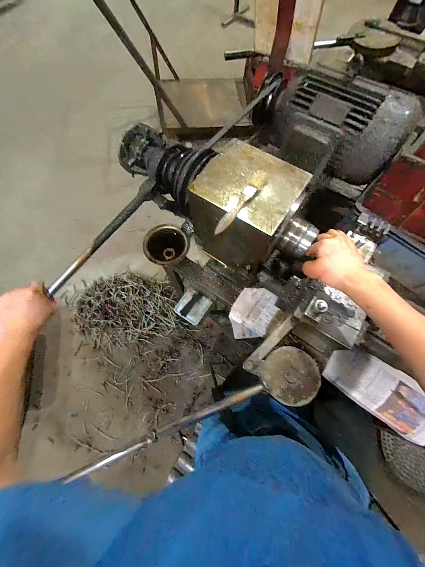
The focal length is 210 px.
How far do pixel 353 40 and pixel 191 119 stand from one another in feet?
3.991

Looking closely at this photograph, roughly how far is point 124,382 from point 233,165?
1.272 metres

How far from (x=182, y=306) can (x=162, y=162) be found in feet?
1.305

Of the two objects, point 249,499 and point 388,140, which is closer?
point 249,499

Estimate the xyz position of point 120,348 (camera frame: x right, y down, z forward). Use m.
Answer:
(-0.546, 0.389, 1.269)

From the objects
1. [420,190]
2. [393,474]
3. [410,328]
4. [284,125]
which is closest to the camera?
[410,328]

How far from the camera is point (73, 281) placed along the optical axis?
140.3cm

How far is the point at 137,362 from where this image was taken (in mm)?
1261

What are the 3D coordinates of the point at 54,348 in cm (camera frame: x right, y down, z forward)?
(-93.7, 38.3, 126.4)

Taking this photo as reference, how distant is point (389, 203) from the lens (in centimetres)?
52.6

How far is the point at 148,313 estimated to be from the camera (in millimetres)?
1280

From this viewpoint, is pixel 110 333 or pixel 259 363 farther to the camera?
pixel 110 333

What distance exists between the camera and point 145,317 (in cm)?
127.9

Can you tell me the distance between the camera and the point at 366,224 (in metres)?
0.493

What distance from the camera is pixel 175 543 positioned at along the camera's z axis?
0.297 m

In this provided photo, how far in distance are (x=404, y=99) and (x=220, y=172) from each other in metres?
0.463

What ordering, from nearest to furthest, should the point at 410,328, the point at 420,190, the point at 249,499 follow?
the point at 410,328 → the point at 249,499 → the point at 420,190

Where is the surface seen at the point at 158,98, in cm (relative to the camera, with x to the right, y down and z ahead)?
(-37.2, -126.6, 145.8)

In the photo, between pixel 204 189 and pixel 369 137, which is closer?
pixel 204 189

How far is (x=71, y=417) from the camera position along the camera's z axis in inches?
46.66

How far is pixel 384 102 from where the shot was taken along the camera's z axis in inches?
18.59

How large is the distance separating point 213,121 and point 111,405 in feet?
7.094

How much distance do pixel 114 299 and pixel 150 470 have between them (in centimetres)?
89.9
